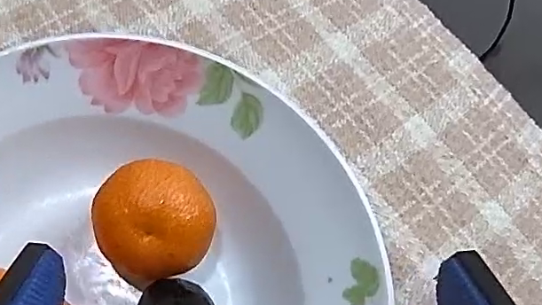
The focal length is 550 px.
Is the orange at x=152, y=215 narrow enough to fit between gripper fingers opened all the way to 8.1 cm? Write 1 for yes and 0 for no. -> 1
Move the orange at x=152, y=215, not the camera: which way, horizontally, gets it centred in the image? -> right
